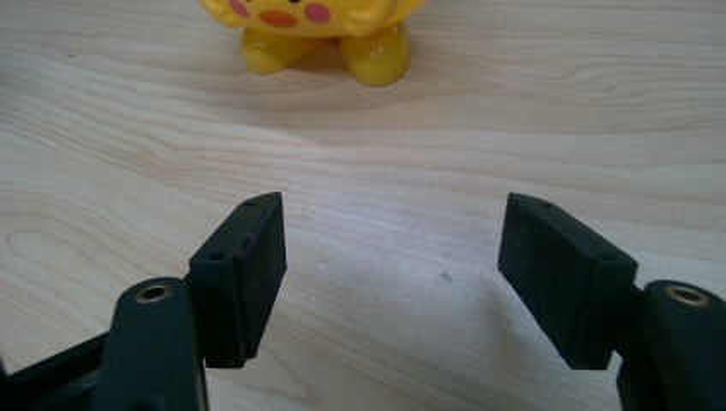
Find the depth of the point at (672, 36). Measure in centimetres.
Roughly 16.3 centimeters from the viewpoint.
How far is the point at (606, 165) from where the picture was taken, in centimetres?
Roughly 13.3 centimeters from the viewpoint.
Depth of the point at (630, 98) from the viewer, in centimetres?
I'd estimate 14.8 centimeters.
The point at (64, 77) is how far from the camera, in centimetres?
The camera is 22.2 centimeters from the point at (64, 77).
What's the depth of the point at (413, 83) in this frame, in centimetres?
Roughly 17.1 centimeters.
